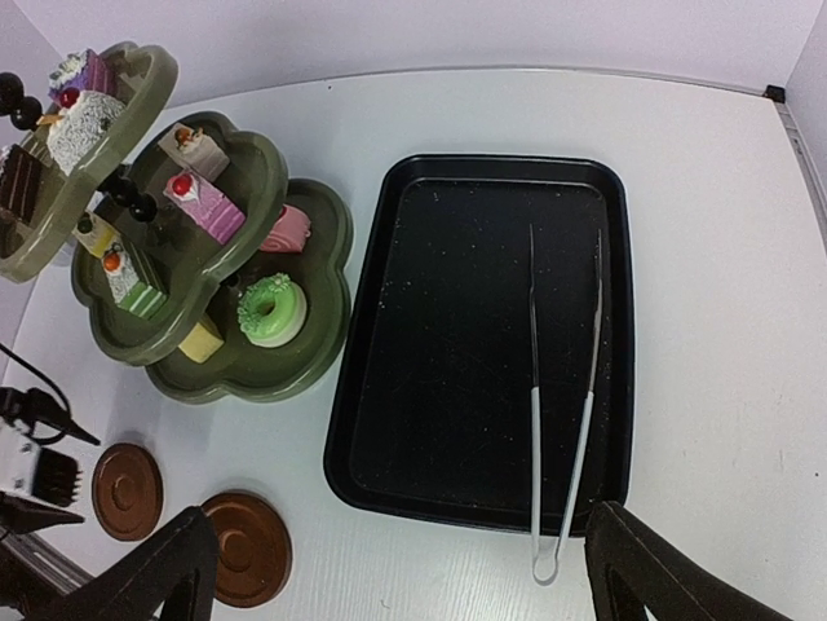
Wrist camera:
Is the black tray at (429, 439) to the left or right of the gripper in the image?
Right.
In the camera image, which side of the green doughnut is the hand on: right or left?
Right.
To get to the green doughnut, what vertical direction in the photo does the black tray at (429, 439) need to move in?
Up.
